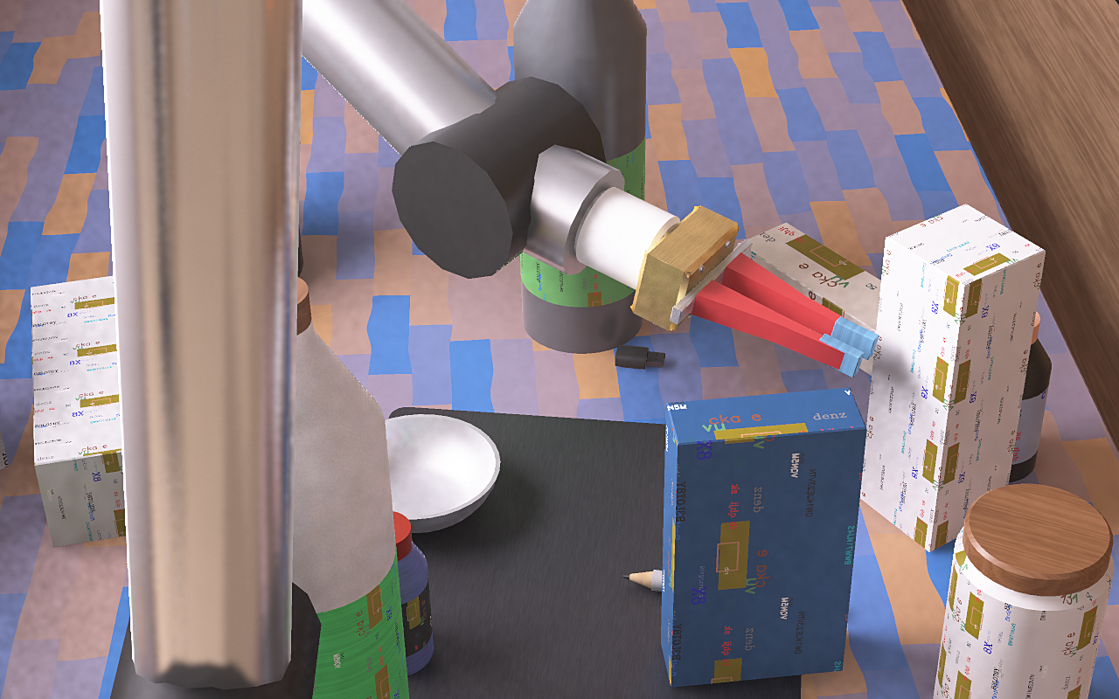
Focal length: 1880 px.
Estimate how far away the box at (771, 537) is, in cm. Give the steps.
True span ≈ 10.4 cm
Endpoints: (664, 535), (855, 539)
Span in pixels = √((855 - 664)² + (539 - 535)²) = 191 px
Depth = focal length · true span / span in pixels = 1880 · 10.4 / 191 = 102.4 cm
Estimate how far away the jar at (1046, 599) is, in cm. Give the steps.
True span ≈ 7.9 cm
Endpoints: (949, 586), (1106, 608)
Span in pixels = √((1106 - 949)² + (608 - 586)²) = 159 px
Depth = focal length · true span / span in pixels = 1880 · 7.9 / 159 = 93.4 cm
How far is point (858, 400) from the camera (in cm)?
128.7
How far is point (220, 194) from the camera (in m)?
0.62
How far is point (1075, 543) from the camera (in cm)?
95.6
